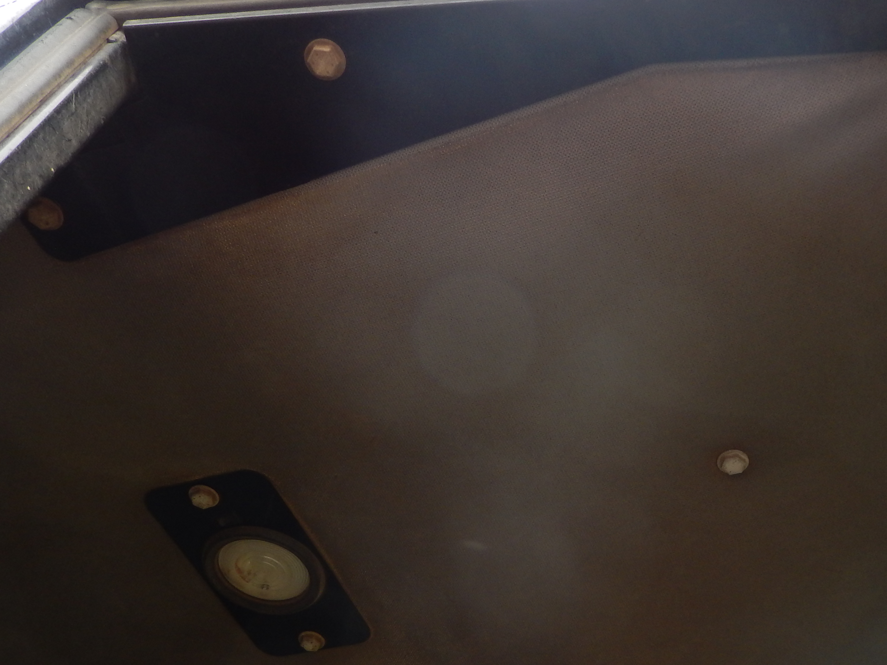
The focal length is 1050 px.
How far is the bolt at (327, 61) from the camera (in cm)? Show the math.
Opposite edges: (303, 59), (346, 59)
Real span ≈ 3.1 cm
Span in pixels = 346 - 303 = 43 px
Distance = focal length × real span / span in pixels = 1050 × 3.1 / 43 = 75.7 cm
